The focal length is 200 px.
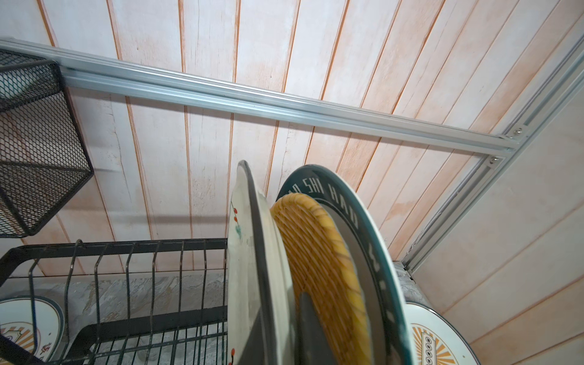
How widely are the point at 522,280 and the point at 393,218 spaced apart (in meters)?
0.254

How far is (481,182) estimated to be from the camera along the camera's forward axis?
46.8 centimetres

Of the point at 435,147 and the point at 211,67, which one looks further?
the point at 435,147

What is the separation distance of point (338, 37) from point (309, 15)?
0.052 meters

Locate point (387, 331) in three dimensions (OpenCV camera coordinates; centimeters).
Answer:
(3.8, 5.1, 7.7)

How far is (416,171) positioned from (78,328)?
2.332 feet

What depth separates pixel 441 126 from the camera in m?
0.370

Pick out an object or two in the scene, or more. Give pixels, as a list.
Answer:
- yellow woven-look plate (318, 252)
- cream floral plate (245, 252)
- dark-rimmed lettered plate (353, 214)

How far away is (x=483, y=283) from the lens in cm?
47.8

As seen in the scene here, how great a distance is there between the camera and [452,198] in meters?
0.525

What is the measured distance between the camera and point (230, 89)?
26.7cm

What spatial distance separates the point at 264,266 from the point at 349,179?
40.2 cm

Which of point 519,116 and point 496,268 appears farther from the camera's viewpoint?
point 496,268

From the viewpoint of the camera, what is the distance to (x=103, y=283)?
41.0 cm

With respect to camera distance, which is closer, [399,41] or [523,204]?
[399,41]

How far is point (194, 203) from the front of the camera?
1.305 ft

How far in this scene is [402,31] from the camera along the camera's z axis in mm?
305

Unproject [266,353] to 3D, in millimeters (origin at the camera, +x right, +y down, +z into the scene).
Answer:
(-6, 46, 62)
